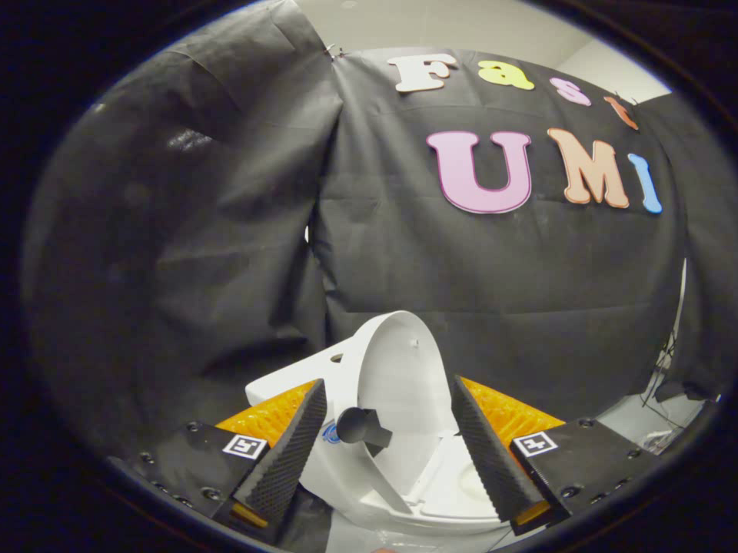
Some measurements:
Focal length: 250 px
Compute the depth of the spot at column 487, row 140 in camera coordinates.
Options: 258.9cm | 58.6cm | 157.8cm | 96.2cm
58.6cm
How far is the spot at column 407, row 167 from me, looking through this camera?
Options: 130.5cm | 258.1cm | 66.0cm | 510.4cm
66.0cm
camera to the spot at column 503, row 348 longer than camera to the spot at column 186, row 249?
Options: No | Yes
Yes
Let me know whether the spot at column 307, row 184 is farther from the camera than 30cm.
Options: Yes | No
Yes
